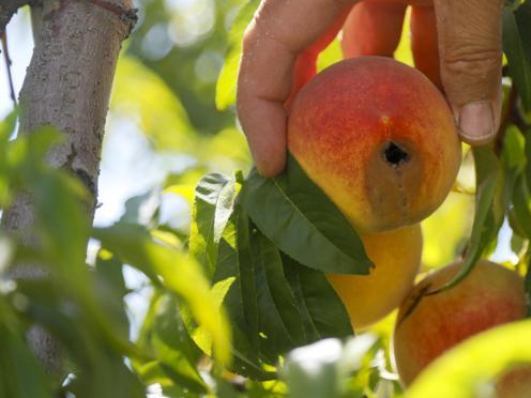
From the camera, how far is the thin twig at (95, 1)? It's about 26 in away.
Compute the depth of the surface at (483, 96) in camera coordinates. Around 27 in.
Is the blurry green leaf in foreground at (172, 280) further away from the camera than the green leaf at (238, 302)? No.
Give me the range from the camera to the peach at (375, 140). Maybe 26 in.
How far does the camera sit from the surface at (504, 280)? It's roughly 29 in from the lens.
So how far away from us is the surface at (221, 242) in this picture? Roughly 26 in from the viewpoint.
